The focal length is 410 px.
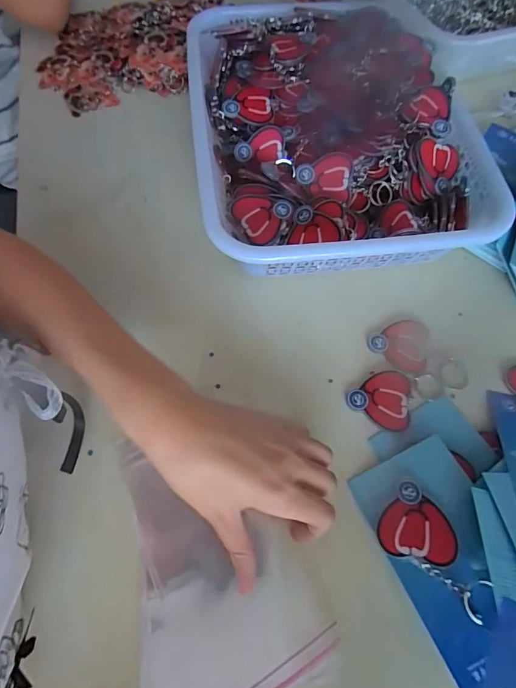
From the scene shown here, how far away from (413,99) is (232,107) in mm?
180

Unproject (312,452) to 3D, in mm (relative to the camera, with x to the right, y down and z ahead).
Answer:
(38, 74, 297)

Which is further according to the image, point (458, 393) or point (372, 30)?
point (372, 30)

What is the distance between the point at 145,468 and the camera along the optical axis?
12.77 inches

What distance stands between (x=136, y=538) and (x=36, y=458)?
0.324ft

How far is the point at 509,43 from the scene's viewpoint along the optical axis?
1.521 ft

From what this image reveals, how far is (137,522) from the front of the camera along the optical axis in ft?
1.02

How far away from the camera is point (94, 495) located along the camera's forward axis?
317mm

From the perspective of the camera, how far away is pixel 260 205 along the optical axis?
373 millimetres

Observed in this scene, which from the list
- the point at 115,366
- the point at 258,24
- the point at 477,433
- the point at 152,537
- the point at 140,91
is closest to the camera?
the point at 115,366

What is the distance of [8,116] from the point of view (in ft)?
2.12

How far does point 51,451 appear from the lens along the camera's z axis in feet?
1.08

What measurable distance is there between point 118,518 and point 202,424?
0.372 ft

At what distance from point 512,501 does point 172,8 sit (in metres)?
0.69

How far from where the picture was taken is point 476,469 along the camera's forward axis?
32.4 cm

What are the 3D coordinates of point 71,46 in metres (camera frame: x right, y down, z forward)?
(-0.261, -0.415, 0.530)

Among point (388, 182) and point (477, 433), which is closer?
point (477, 433)

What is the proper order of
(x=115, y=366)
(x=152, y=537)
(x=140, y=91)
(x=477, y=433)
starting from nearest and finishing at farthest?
1. (x=115, y=366)
2. (x=152, y=537)
3. (x=477, y=433)
4. (x=140, y=91)

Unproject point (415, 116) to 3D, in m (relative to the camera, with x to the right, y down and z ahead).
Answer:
(0.154, -0.224, 0.383)

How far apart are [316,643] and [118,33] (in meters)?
0.68

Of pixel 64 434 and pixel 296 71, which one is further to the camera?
pixel 296 71

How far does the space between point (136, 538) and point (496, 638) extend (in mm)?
219

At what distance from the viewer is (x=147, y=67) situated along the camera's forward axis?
493mm
